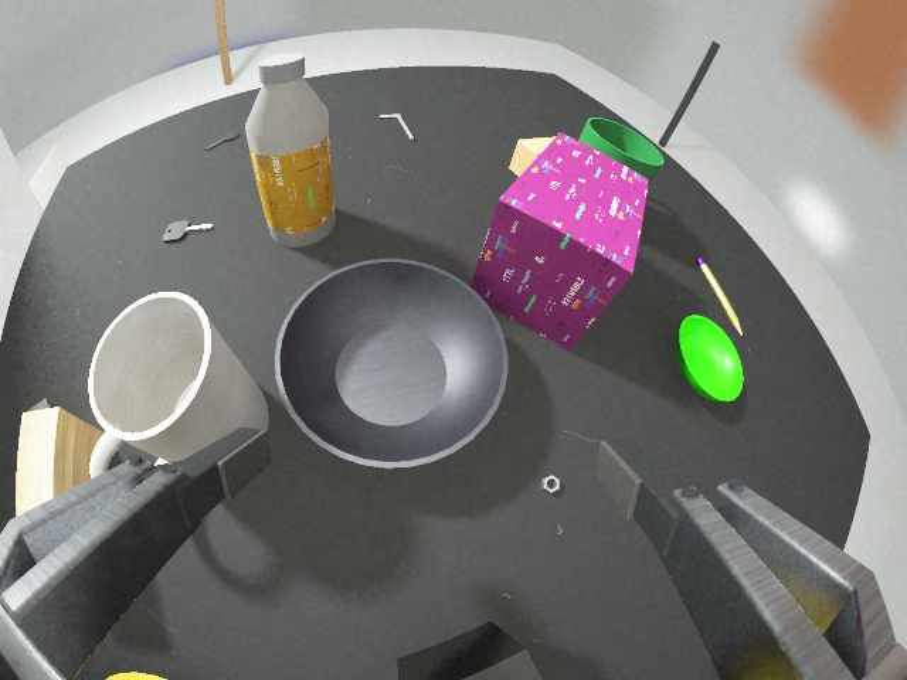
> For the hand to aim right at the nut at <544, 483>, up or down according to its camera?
down
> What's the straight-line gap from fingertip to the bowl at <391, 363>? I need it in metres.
~0.125 m
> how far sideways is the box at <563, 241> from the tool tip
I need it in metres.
0.067 m to the right
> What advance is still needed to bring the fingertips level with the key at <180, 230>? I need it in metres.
~0.156 m
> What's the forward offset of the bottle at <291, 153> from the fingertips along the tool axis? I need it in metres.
~0.105 m
